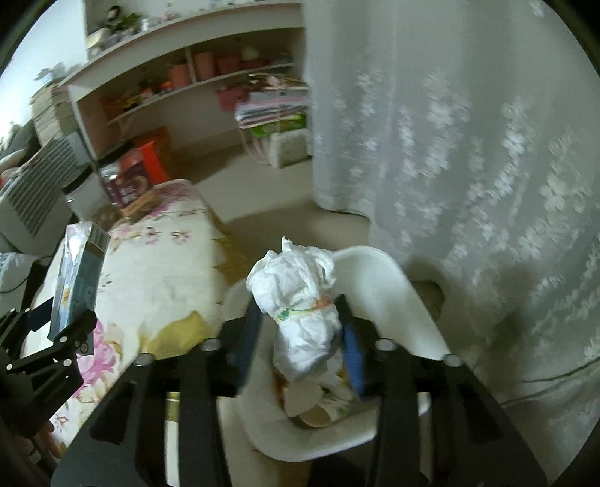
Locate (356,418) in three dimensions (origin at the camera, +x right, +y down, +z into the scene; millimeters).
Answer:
(101, 311, 319)

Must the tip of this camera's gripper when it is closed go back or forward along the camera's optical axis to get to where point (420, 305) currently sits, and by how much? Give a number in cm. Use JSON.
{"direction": "forward", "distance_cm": 11.5}

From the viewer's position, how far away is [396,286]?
0.924 ft

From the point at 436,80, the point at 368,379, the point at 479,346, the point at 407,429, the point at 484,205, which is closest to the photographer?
the point at 407,429

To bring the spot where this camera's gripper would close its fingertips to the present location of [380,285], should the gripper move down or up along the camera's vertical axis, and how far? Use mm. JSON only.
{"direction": "down", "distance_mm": 23}

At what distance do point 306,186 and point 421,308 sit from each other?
720 mm

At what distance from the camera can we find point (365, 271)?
0.329 meters

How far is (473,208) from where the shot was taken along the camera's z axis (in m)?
0.333

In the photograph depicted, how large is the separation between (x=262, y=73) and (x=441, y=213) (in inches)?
34.96

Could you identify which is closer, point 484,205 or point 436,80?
point 436,80

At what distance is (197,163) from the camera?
1.165m

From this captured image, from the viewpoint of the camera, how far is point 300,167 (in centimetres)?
99.0

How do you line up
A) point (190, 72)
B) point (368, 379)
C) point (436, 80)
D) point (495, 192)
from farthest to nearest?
point (190, 72) → point (495, 192) → point (436, 80) → point (368, 379)

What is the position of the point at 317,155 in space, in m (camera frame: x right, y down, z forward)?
(0.049, -0.255, 0.625)

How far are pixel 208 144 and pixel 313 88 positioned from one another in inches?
36.96

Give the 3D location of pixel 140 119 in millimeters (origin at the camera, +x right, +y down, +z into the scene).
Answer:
(-876, -690, 904)

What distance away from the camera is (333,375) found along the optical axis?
1.141 feet

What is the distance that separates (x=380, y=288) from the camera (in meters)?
0.324

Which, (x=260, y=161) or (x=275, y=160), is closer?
(x=275, y=160)

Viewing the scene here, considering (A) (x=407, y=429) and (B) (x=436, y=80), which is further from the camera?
(B) (x=436, y=80)

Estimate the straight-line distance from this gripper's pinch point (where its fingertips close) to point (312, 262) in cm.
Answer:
3.2

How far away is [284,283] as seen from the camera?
107mm

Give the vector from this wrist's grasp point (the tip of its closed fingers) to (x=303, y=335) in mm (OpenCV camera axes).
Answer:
(0, 4, -32)

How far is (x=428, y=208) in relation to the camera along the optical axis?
362 millimetres

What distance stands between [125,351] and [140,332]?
39 millimetres

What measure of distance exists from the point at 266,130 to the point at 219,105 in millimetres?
465

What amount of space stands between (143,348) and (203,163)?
1152 mm
